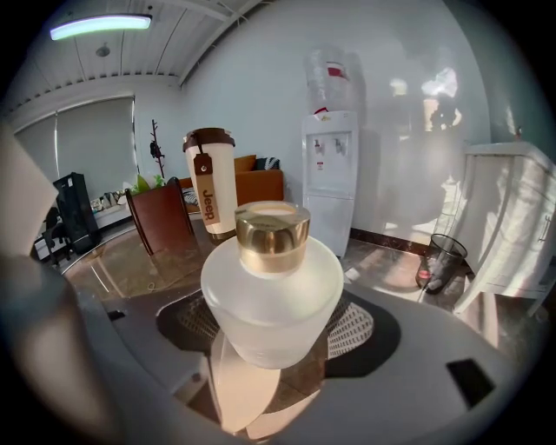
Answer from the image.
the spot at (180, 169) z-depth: 2.156 meters
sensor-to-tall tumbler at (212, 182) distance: 0.186 meters
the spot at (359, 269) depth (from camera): 0.691 meters
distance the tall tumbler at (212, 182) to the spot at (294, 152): 1.023 meters
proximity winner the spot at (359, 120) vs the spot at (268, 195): The spot at (359, 120)
